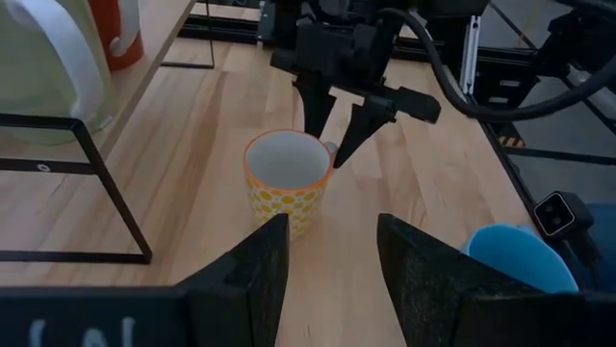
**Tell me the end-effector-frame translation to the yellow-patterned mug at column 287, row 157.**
left 3.6 cm; down 4.0 cm; forward 22.5 cm

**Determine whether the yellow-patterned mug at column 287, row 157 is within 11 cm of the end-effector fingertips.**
no

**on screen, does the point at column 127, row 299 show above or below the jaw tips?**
below

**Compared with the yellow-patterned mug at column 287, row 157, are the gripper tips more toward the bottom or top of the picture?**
bottom

